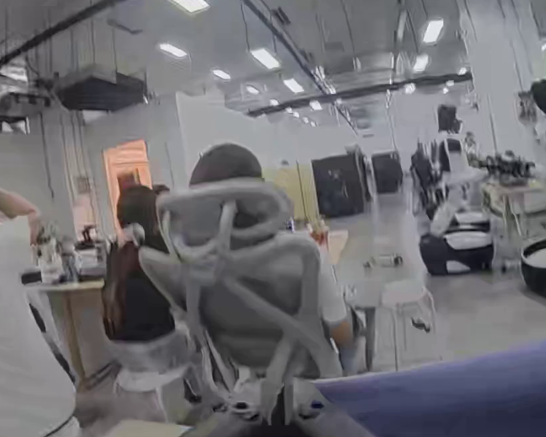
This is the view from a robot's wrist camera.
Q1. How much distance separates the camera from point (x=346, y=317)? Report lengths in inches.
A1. 40 in or so.

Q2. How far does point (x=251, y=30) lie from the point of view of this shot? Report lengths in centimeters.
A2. Its depth is about 673 cm.

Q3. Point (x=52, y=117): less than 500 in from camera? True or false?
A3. True

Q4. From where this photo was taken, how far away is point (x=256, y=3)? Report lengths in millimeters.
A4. Maybe 5266 mm.

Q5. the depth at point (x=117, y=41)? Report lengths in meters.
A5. Around 6.40 m.

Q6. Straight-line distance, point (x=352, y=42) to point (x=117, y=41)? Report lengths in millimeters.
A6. I get 4685 mm.

